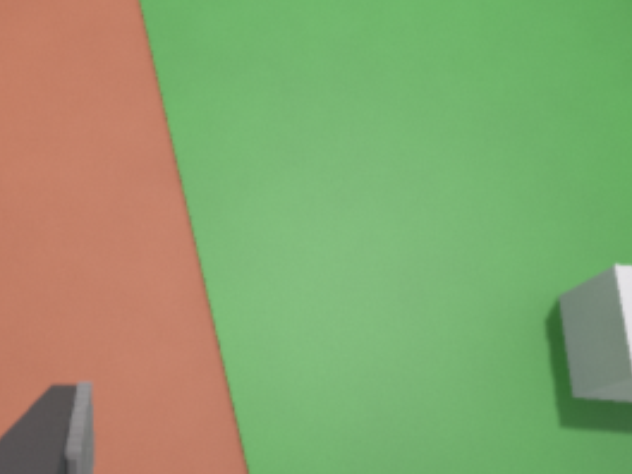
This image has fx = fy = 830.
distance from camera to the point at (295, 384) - 0.215 m.
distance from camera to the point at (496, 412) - 0.226 m.
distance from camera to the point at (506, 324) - 0.235 m.
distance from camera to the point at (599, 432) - 0.231 m.
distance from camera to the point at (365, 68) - 0.254 m.
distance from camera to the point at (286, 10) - 0.255 m.
